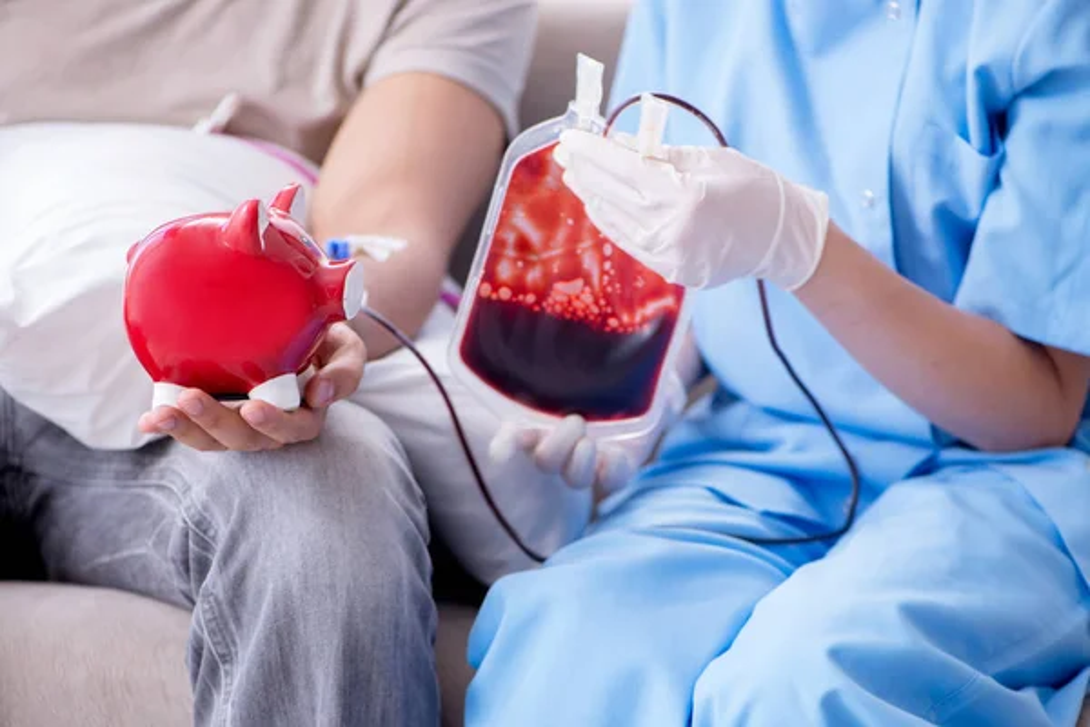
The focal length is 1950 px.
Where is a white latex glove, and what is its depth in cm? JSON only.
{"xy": [696, 211], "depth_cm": 107.0}
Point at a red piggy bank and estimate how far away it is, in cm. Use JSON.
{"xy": [235, 302], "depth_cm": 100.7}
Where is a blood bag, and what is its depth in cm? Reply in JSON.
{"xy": [564, 297], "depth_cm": 119.0}
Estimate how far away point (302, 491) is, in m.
1.09
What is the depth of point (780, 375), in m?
1.23
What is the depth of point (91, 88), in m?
1.44
